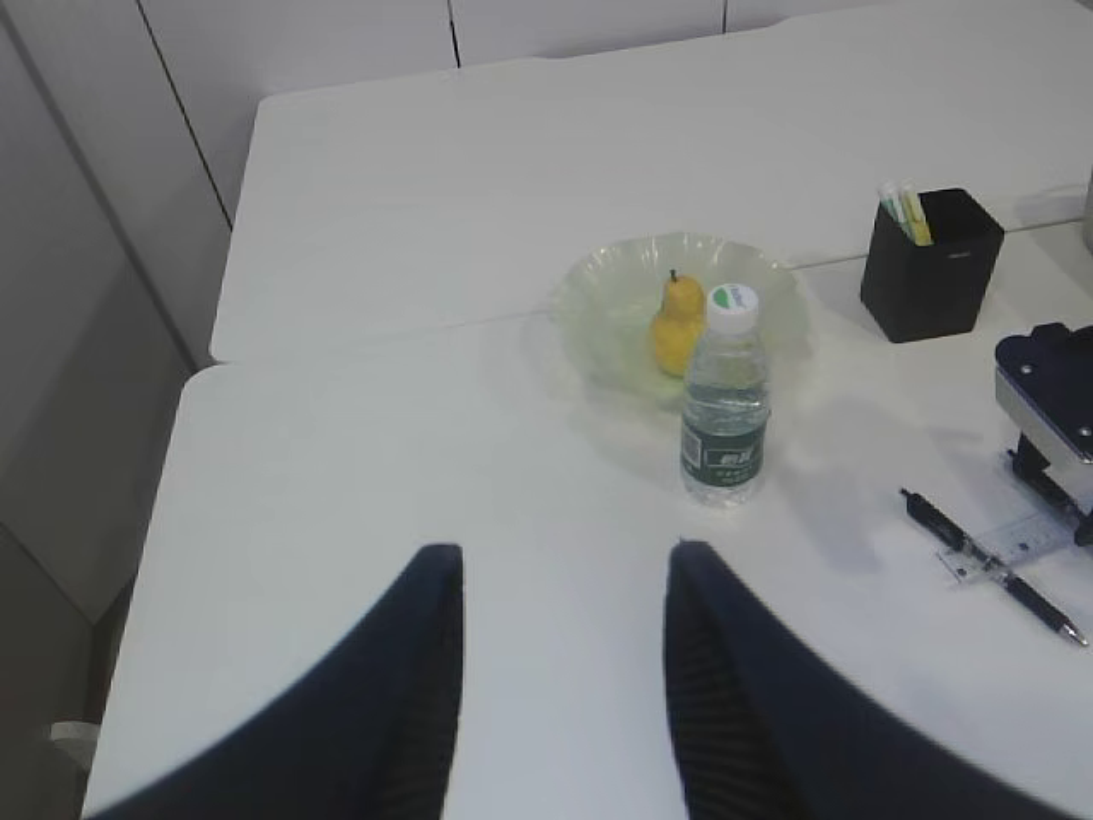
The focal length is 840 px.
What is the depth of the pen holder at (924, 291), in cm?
70.7
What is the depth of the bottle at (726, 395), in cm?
55.0
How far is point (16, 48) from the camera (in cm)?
112.0
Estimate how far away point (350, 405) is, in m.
0.739
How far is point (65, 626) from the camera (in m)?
1.265
